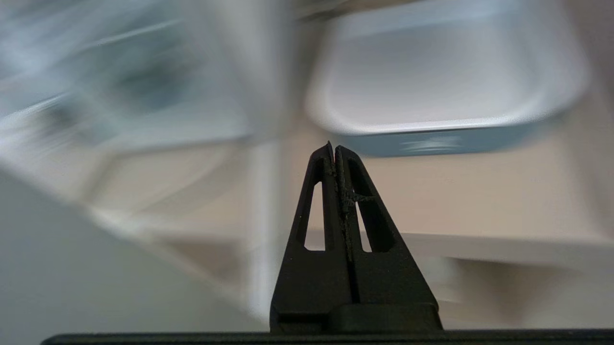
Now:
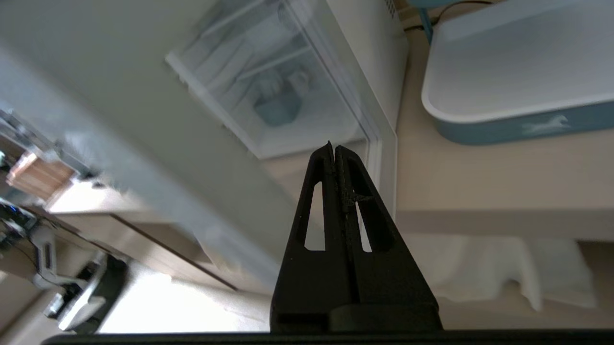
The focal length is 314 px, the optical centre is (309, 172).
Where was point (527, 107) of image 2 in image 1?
[423, 122]
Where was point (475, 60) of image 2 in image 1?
[376, 63]
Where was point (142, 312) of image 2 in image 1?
out of view
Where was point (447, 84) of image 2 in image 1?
[348, 86]
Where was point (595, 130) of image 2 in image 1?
[479, 151]
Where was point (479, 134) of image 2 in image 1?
[377, 146]
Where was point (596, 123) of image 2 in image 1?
[481, 144]
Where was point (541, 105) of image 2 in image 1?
[436, 122]
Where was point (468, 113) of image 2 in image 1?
[366, 123]
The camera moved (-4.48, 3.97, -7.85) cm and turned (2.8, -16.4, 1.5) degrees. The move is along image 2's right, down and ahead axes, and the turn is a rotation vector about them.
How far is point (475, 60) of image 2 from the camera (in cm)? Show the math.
Match in image 1: (376, 63)
Lens distortion: small
Corrected for the turn = (376, 63) rotated by (-2.8, 16.4, -1.5) degrees = (474, 66)
Shift in y = 66 - 60 = 6 px, too small to triangulate
Depth ~ 63.1 cm
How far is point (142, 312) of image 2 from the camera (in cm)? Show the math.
Match in image 1: out of view, so can't triangulate
Depth ~ 231.9 cm
